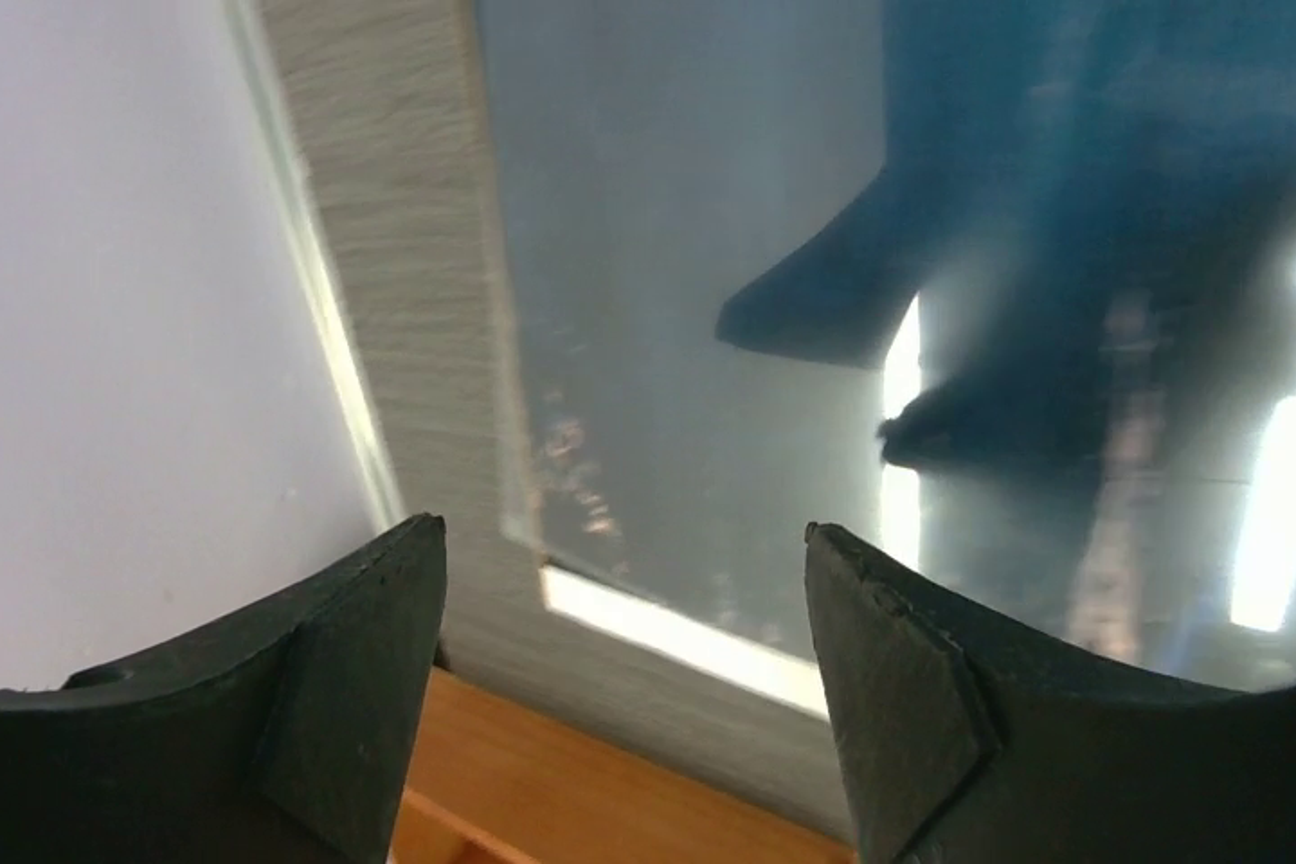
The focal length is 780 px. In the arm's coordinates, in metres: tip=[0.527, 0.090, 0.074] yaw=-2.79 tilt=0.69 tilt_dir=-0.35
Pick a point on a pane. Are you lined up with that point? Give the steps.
Pane: pixel (999, 225)
Going straight down, the gripper lands at: (724, 444)
Gap right in the picture ≈ 0.051 m
Gap up in the picture ≈ 0.057 m
Picture right, in the arm's axes = (cos(yaw), sin(yaw)) = (cos(-2.79), sin(-2.79)) = (-0.939, -0.344)
Picture up, in the arm's axes = (-sin(yaw), cos(yaw)) = (0.344, -0.939)
Move = gap right * picture right + gap up * picture up = 0.051 * (-0.939, -0.344) + 0.057 * (0.344, -0.939) = (-0.028, -0.071) m
Goal = tip + move = (0.527, 0.090) + (-0.028, -0.071) = (0.499, 0.019) m
Length of the move = sqrt((-0.028)^2 + (-0.071)^2) = 0.076 m
Lined up (within 0.02 m)? 0.076 >= 0.02, so no
